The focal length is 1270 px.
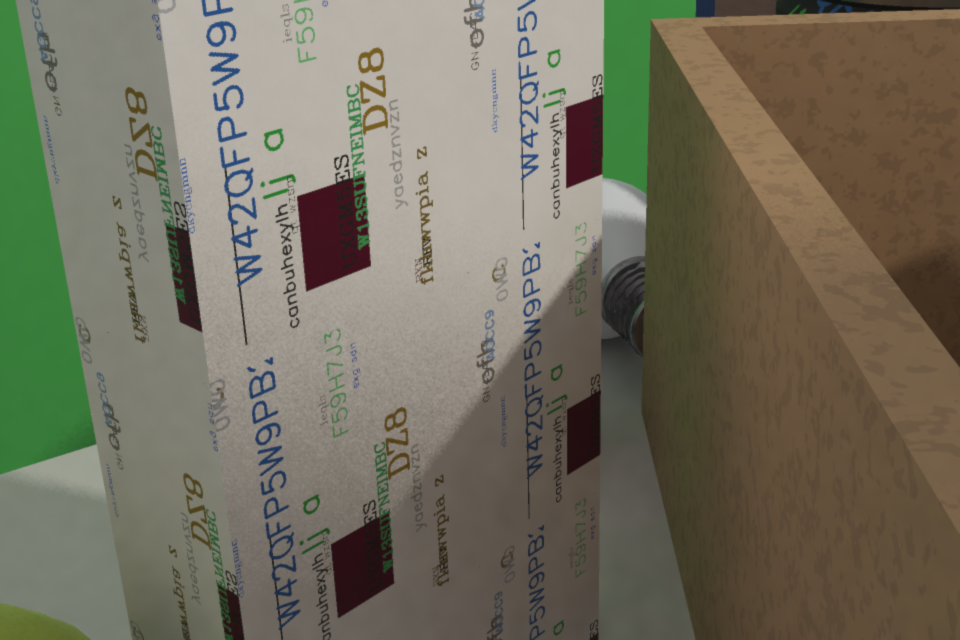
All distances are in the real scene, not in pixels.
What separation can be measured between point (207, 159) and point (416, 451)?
0.07 meters

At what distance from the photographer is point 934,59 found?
1.094 ft

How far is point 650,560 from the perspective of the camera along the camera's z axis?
32.1 cm

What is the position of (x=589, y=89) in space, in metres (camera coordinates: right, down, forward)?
(0.020, -0.042, 0.233)

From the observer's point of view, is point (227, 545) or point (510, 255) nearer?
point (227, 545)

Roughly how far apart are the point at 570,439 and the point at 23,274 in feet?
1.49

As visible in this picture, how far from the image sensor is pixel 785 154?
23.0 cm

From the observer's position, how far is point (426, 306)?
0.710 ft

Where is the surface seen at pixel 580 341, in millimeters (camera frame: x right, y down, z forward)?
(20, 4, 252)

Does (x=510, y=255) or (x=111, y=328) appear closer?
(x=111, y=328)

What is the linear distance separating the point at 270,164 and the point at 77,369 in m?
0.52

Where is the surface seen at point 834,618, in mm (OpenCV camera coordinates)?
(47, 39, 168)

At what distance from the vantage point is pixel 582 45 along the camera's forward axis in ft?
0.75

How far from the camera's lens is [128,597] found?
23.3 cm

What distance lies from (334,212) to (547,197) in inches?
2.01

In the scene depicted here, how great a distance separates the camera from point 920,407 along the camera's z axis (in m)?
0.14

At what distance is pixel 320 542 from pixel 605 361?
222mm

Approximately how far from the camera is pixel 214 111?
0.571 feet

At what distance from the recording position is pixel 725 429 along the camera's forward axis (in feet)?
0.81

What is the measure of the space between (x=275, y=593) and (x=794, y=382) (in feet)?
0.29

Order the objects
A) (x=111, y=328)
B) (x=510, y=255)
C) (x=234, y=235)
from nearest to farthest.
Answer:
(x=234, y=235) < (x=111, y=328) < (x=510, y=255)

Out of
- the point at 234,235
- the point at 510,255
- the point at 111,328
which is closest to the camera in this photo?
the point at 234,235
